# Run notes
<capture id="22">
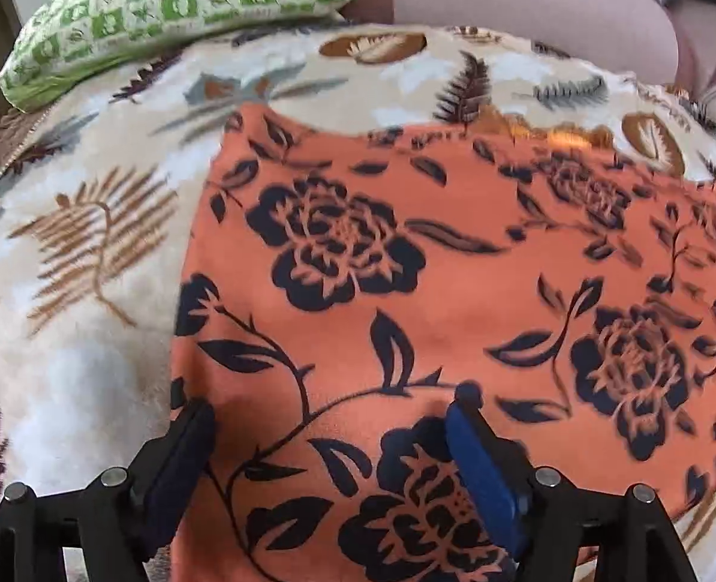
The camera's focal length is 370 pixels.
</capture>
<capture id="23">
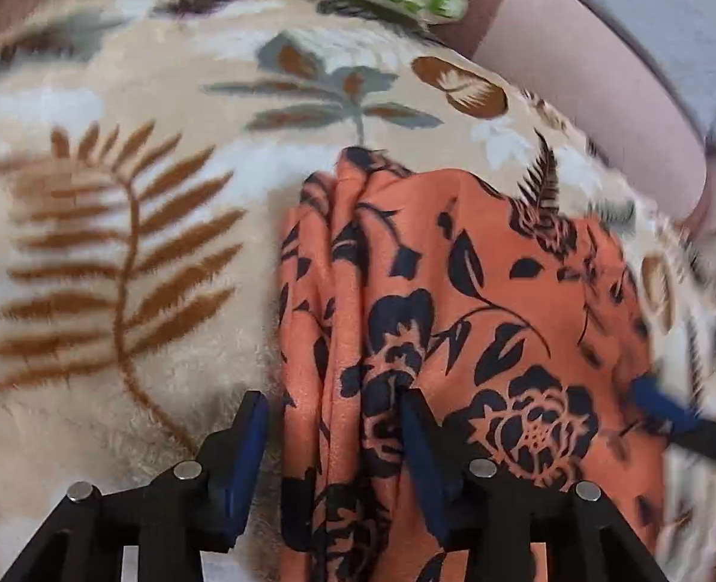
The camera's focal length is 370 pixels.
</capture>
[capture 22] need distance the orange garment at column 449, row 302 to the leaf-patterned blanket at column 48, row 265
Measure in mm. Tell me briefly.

roughly 246 mm

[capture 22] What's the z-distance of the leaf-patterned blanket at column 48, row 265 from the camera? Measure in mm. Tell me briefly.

About 180 mm from the camera.

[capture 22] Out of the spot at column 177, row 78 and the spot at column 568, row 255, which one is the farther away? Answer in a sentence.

The spot at column 177, row 78 is the more distant one.

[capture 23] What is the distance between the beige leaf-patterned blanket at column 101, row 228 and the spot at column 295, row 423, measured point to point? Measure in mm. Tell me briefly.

115 mm or so.

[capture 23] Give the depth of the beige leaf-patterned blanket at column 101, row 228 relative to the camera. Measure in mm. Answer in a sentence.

It's roughly 128 mm from the lens.

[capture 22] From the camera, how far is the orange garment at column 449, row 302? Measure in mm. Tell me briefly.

Somewhere near 148 mm.

